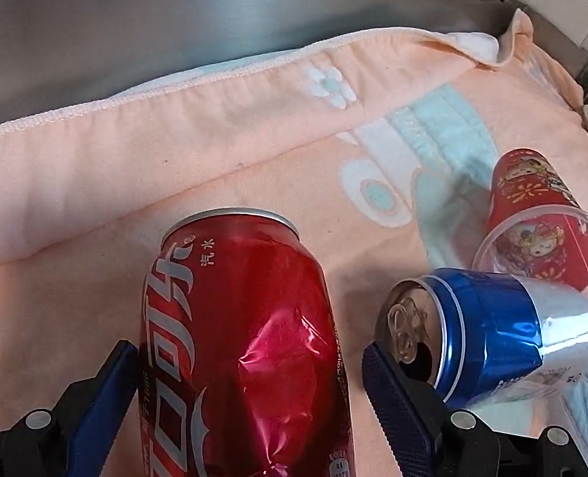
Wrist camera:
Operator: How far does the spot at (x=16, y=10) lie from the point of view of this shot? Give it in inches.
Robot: It's roughly 4.2 inches from the lens.
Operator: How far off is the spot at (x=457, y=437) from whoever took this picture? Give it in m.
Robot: Somewhere near 0.069 meters.
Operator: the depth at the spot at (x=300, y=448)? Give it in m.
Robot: The depth is 0.079 meters.
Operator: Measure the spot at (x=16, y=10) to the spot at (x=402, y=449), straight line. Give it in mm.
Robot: About 227 millimeters apart.
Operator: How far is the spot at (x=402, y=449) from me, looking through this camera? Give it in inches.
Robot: Approximately 3.2 inches.
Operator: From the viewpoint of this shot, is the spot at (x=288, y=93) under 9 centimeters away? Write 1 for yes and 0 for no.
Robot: 0
